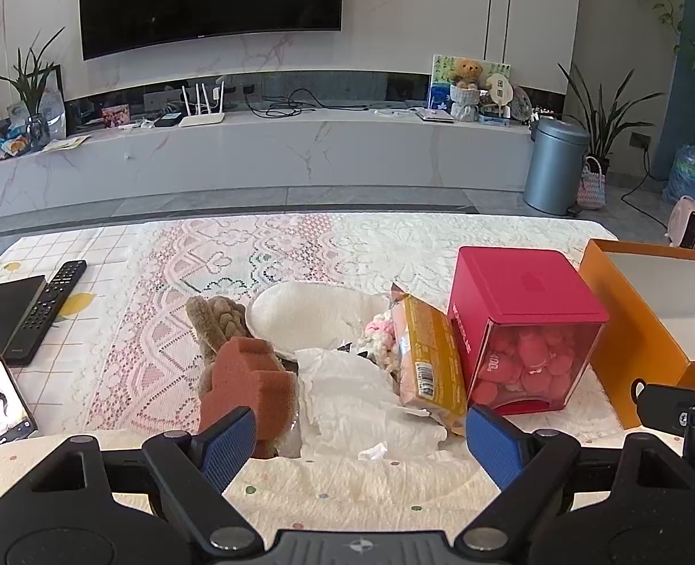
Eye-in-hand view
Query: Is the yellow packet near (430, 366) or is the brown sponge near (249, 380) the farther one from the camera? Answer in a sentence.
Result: Seen from the camera, of the yellow packet near (430, 366) and the brown sponge near (249, 380) the further one is the yellow packet.
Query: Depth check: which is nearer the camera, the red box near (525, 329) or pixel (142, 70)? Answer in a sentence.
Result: Of the red box near (525, 329) and pixel (142, 70), the one in front from the camera's view is the red box near (525, 329).
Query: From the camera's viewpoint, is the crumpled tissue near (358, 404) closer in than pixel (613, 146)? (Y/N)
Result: Y
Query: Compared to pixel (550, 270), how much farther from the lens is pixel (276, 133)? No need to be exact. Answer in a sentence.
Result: The distance from the camera to pixel (276, 133) minus the distance to pixel (550, 270) comes out to 52 inches.
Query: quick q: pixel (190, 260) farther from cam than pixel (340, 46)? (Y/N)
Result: N
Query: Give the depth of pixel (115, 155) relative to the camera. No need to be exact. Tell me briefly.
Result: Measured from the camera, pixel (115, 155) is 66 inches away.
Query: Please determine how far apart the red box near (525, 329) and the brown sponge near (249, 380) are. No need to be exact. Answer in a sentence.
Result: Going straight from the red box near (525, 329) to the brown sponge near (249, 380) covers 9 inches.
